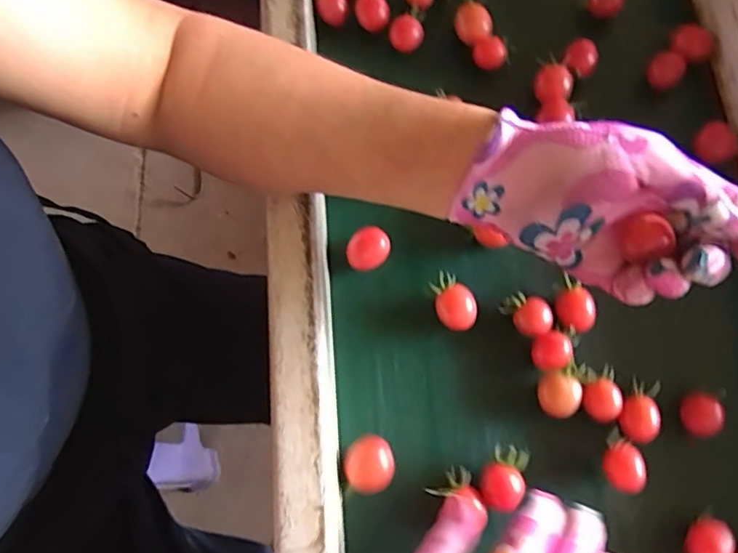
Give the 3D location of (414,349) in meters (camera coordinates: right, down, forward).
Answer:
(0.032, 0.051, 0.392)

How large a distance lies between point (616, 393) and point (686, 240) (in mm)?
113

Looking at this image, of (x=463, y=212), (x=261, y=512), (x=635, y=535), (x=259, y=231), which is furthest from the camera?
(x=259, y=231)

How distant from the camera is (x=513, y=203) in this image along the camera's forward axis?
0.921ft

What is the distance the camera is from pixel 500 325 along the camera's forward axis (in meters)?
0.38

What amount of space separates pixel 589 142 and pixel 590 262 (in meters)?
0.07

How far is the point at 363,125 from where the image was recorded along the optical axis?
12.02 inches

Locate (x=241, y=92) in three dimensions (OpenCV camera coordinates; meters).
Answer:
(-0.073, -0.104, 0.321)

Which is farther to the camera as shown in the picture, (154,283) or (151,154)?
(151,154)

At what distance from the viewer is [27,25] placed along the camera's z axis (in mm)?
265

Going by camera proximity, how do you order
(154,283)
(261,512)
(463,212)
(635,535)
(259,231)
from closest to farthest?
(463,212) → (635,535) → (154,283) → (261,512) → (259,231)

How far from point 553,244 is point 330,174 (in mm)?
127

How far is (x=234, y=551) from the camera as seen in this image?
0.54 m

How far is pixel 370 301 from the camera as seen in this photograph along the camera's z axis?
0.40 meters

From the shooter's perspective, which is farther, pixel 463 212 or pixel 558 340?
pixel 558 340

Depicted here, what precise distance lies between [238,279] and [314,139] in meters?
0.31

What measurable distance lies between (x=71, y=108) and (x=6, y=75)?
0.04m

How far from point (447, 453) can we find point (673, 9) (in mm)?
421

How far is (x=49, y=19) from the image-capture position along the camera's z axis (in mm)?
275

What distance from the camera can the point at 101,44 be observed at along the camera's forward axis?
29.5 centimetres

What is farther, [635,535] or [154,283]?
[154,283]

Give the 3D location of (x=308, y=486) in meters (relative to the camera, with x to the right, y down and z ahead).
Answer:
(-0.033, 0.115, 0.305)

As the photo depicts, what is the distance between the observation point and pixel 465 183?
0.934ft
